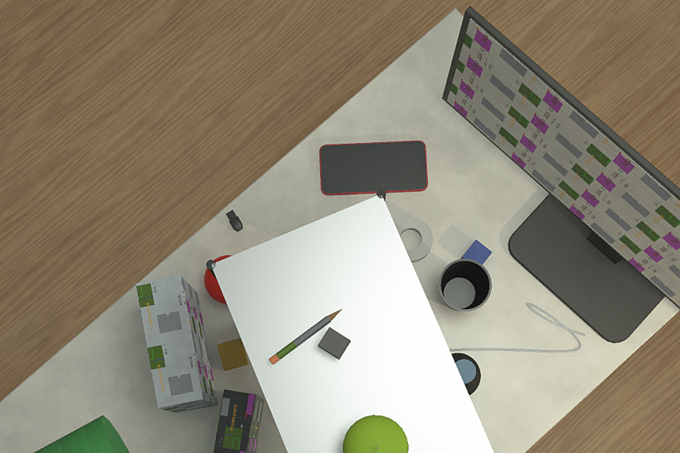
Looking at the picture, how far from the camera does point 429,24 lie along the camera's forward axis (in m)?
2.84

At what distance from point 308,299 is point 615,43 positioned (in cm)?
162.0

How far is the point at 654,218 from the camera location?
159.4 cm

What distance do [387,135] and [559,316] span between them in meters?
0.36

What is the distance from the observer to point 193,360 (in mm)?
1721

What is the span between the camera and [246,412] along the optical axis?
1.74m

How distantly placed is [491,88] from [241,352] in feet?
1.74

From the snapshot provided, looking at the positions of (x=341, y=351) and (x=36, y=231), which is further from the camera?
(x=36, y=231)

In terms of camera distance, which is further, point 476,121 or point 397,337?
point 476,121

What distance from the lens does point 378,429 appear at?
132.0 cm

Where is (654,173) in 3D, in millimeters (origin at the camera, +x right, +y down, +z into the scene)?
(342, -57, 1475)

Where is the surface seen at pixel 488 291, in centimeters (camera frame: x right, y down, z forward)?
(20.2, 8.8, 184.6)

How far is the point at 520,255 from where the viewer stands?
194.0cm

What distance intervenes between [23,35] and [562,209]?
1380mm

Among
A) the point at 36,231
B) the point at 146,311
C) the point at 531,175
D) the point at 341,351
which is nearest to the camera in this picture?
the point at 341,351

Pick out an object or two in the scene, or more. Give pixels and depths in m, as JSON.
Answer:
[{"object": "cup", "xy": [465, 285], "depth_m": 1.939}]

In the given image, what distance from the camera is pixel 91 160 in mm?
2794

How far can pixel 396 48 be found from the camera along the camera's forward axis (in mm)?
2830
